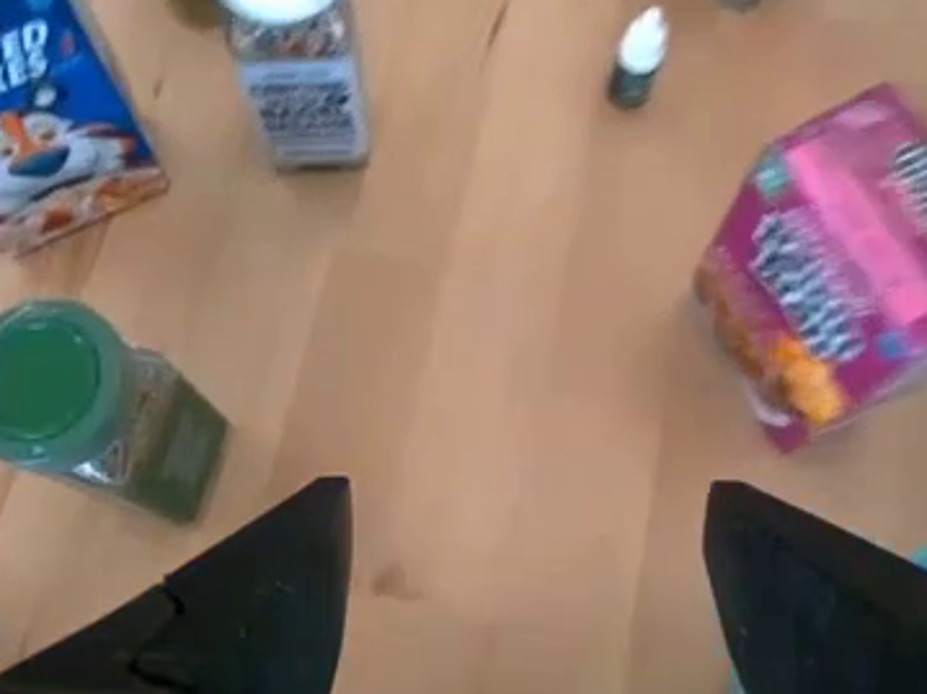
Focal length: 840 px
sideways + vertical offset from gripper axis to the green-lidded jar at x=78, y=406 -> You'd move 4.2 in left and 1.0 in down.
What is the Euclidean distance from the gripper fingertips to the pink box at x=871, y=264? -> approx 5.8 in
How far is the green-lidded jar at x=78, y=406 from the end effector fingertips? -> Close to 5.8 in.
